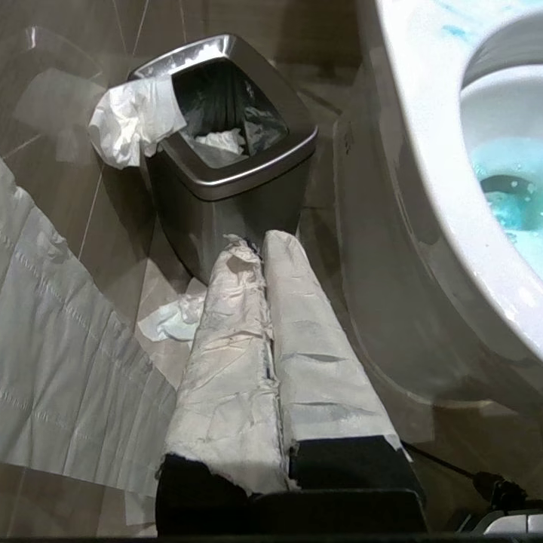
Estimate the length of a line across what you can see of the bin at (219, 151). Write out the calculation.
Physical size ≈ 21.9 cm
Edge pixels: (150, 186), (306, 108)
Apparent size = √((306 − 150)² + (186 − 108)²) = 174 px
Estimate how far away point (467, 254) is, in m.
0.353
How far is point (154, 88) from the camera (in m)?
0.558
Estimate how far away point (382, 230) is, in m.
0.669
